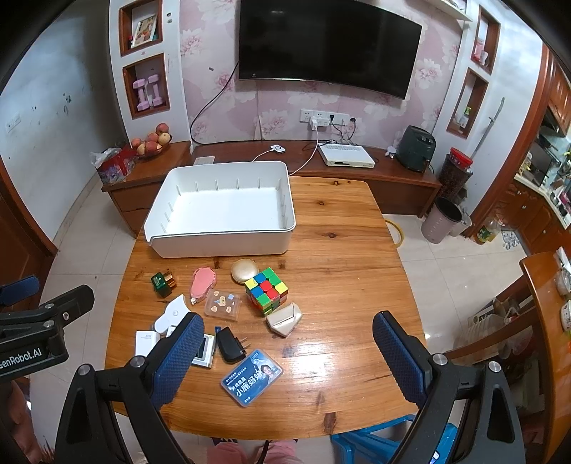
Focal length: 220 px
<question>Give a pixel on the multicoloured puzzle cube, and its distance along the optical axis in inches. Format: JSON</question>
<answer>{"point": [266, 291], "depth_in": 14.0}</answer>
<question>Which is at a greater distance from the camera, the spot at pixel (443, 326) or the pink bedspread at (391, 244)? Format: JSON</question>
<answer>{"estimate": null}</answer>
<question>Is a beige wedge-shaped box in the frame? Format: JSON</question>
<answer>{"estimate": true}</answer>
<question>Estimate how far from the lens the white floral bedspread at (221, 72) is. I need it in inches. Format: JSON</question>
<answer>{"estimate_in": null}</answer>
